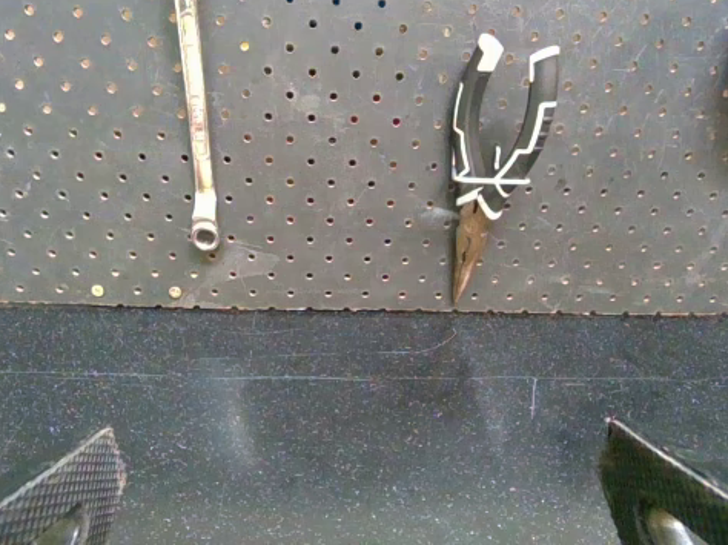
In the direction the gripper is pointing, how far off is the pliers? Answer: The pliers: 21.3cm.
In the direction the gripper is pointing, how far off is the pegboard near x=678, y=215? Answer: The pegboard: 26.3cm.
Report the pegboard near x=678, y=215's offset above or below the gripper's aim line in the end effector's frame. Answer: Go 4.4cm down.
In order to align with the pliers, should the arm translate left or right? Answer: Easy: right.
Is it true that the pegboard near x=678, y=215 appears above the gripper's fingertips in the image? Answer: Yes.
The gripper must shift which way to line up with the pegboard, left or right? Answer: Right, as far as I can tell.
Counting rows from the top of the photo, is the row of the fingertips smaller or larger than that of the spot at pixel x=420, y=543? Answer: The row number is smaller for the fingertips.
